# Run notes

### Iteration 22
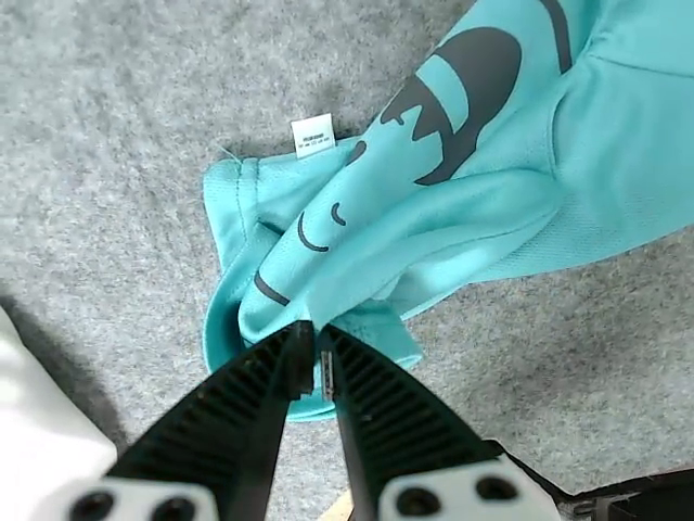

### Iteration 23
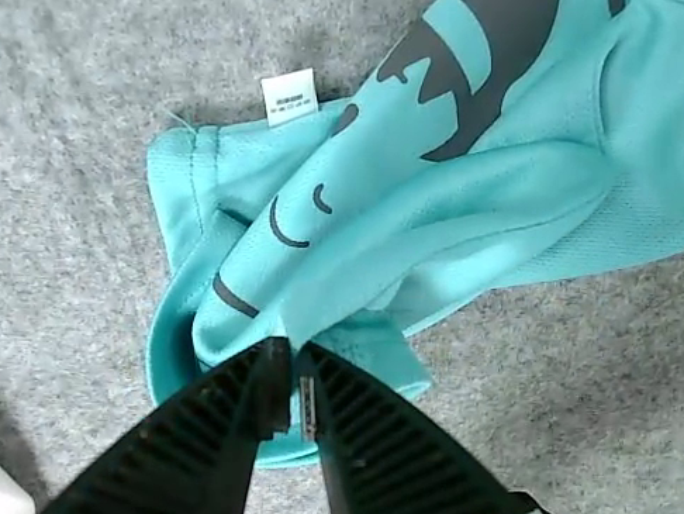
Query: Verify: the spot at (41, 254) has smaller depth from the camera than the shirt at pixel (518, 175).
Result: nope
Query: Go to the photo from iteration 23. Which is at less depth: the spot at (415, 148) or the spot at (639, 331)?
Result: the spot at (415, 148)
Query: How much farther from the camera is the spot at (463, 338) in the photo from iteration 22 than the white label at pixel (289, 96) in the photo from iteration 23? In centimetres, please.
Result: 4.4 centimetres
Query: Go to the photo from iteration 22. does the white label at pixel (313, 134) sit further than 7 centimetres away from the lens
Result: yep
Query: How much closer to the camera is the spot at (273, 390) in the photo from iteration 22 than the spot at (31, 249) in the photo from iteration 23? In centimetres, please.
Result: 9.2 centimetres
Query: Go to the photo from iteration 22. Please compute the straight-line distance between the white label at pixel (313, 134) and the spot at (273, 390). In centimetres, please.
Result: 10.4 centimetres
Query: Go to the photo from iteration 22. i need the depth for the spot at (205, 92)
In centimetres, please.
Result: 17.4 centimetres
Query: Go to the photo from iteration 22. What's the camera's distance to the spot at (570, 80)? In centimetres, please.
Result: 16.1 centimetres
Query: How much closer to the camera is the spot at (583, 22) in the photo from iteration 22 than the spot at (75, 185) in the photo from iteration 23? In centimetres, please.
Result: 3.5 centimetres
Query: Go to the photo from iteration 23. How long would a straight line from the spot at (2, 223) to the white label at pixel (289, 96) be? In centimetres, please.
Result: 9.7 centimetres
